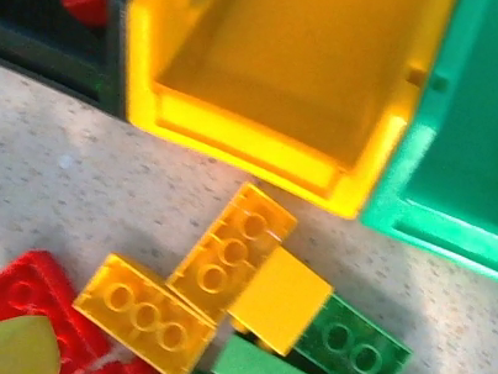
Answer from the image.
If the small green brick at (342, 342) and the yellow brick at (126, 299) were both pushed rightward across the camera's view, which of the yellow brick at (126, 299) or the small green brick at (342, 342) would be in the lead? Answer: The small green brick
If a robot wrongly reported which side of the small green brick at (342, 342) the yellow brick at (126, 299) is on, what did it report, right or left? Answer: Right
